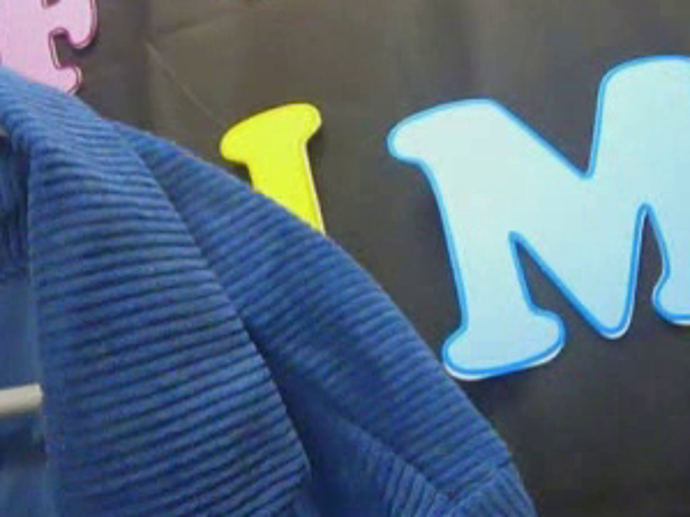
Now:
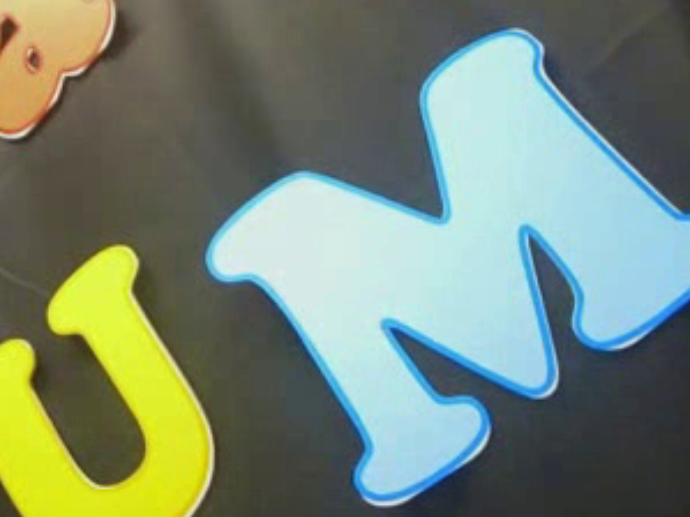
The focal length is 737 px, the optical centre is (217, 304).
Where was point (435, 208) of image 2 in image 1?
[582, 166]
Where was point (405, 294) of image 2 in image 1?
[535, 219]
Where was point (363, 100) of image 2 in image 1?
[555, 66]
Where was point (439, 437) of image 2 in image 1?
[521, 338]
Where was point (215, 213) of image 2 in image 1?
[402, 107]
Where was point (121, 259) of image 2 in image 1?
[305, 116]
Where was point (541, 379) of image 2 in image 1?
[614, 324]
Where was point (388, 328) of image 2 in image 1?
[513, 240]
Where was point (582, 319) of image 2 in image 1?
[662, 291]
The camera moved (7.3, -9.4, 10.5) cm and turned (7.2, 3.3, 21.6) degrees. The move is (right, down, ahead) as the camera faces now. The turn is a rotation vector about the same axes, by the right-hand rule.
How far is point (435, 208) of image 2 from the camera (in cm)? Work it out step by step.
In image 1: (582, 166)
Lens distortion: too large to triangulate
Estimated depth ≈ 56.6 cm
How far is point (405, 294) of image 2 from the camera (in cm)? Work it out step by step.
In image 1: (535, 219)
Lens distortion: too large to triangulate
Estimated depth ≈ 56.0 cm
